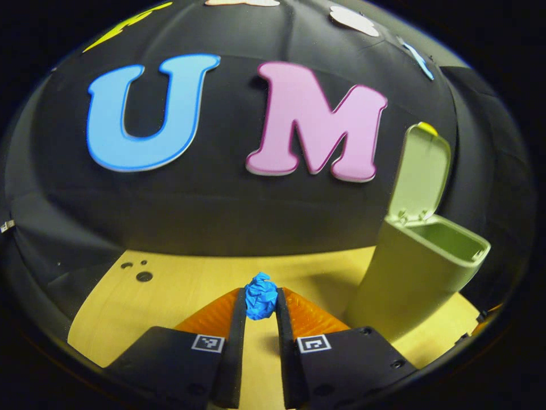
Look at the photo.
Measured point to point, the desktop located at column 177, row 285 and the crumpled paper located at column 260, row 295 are 41 centimeters apart.
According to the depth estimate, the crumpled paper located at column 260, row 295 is 12 centimeters from the camera.
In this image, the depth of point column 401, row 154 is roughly 24 centimeters.
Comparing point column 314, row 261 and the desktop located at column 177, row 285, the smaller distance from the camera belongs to the desktop located at column 177, row 285.
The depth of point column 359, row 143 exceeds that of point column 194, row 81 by 13 centimeters.
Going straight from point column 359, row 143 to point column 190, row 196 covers 44 centimeters.
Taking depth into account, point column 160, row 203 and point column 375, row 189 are 59 centimeters apart.
